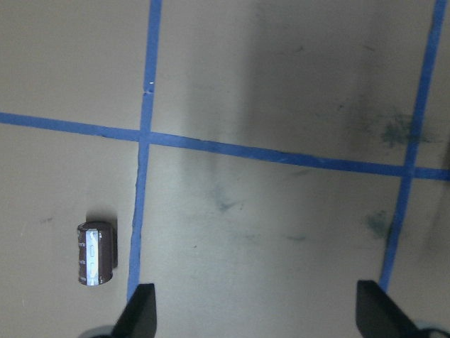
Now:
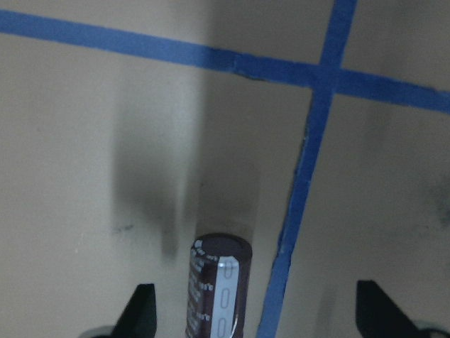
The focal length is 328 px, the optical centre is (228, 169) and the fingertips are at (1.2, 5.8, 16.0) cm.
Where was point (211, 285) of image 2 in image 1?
[84, 243]
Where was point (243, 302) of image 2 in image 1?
[106, 255]
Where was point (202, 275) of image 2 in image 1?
[80, 238]
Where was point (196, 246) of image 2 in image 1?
[80, 225]
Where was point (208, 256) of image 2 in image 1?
[83, 228]
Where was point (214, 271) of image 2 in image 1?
[84, 235]
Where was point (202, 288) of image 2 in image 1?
[80, 245]
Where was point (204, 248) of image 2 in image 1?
[83, 226]
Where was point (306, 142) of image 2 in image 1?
[140, 168]
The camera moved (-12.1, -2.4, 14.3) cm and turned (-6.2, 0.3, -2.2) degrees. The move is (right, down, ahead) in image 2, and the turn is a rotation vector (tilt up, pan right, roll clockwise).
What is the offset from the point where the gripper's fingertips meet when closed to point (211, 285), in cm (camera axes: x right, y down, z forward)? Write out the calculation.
In image 1: (84, 243)
Lens distortion: small
With the camera's turn undone = (84, 243) rotated by (6.2, -0.3, 2.2) degrees = (82, 201)
Parallax in x = 82 - 211 = -129 px
Pixels from centre = 82 - 228 = -146 px
Depth = (focal length * move right - pixels from centre * move ahead) / parallax = (328 * (-12.1) - (-146) * 14.3) / (-129) = (-3968.8 - (-2087.8)) / (-129) = -1881 / (-129) = 14.6 cm
Right of the camera = (x - centre x) * depth / focal length = (211 - 228) * 14.6 / 328 = -0.8 cm
Down from the camera = (y - centre y) * depth / focal length = (285 - 169) * 14.6 / 328 = 5.2 cm
From the fingertips = (right, down, depth) - fingertips = (-0.8, 5.2, 14.6) - (1.2, 5.8, 16.0) = (-2.0, -0.6, -1.4) cm
Would closing now pinch that exact spot? yes
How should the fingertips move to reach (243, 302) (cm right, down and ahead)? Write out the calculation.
In image 1: (106, 255)
Lens distortion: small
With the camera's turn undone = (106, 255) rotated by (6.2, -0.3, 2.2) degrees = (104, 213)
Parallax in x = 104 - 243 = -139 px
Pixels from centre = 104 - 228 = -124 px
Depth = (focal length * move right - pixels from centre * move ahead) / parallax = (328 * (-12.1) - (-124) * 14.3) / (-139) = (-3968.8 - (-1773.2)) / (-139) = -2195.6 / (-139) = 15.8 cm
Right of the camera = (x - centre x) * depth / focal length = (243 - 228) * 15.8 / 328 = 0.7 cm
Down from the camera = (y - centre y) * depth / focal length = (302 - 169) * 15.8 / 328 = 6.4 cm
From the fingertips = (right, down, depth) - fingertips = (0.7, 6.4, 15.8) - (1.2, 5.8, 16.0) = (-0.5, 0.6, -0.2) cm
Would closing now pinch that exact spot? yes
